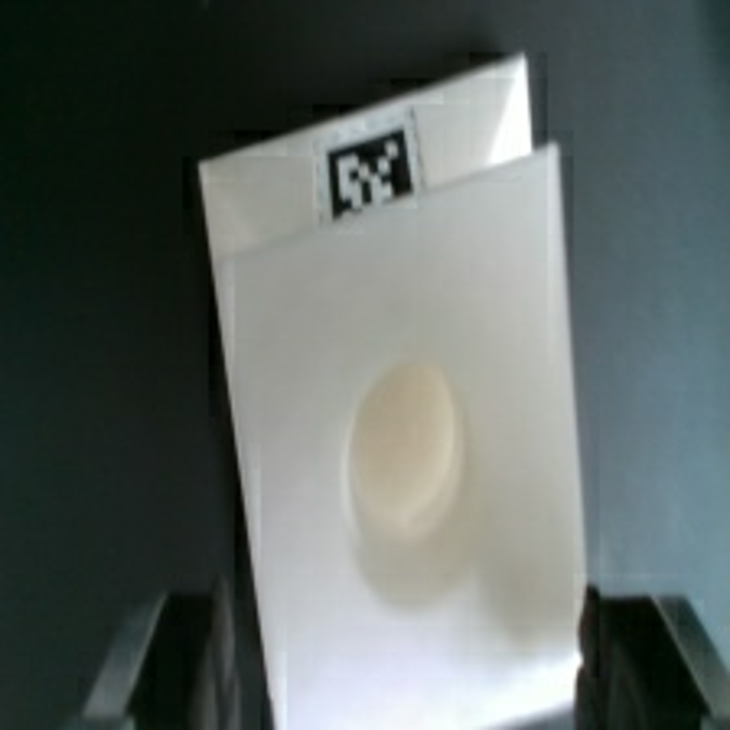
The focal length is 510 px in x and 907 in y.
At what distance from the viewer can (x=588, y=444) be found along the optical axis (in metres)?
0.162

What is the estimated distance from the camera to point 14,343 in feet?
0.499

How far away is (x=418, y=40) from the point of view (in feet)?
0.484

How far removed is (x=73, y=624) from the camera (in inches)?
6.33

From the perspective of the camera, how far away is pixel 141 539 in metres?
0.159

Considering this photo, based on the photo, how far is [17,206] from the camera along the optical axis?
5.86 inches

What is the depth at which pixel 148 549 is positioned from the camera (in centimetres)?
16.0

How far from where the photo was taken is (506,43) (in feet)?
0.489
